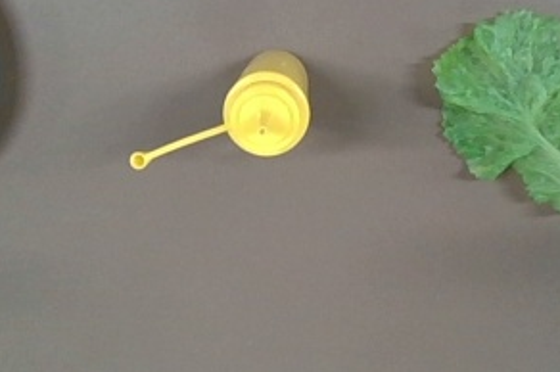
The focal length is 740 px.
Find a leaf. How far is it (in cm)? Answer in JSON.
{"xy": [514, 77], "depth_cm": 52.8}
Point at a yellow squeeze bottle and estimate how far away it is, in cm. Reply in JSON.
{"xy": [267, 112], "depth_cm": 39.8}
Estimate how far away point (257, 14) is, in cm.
53.8
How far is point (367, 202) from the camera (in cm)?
56.6
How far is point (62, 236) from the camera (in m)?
0.574
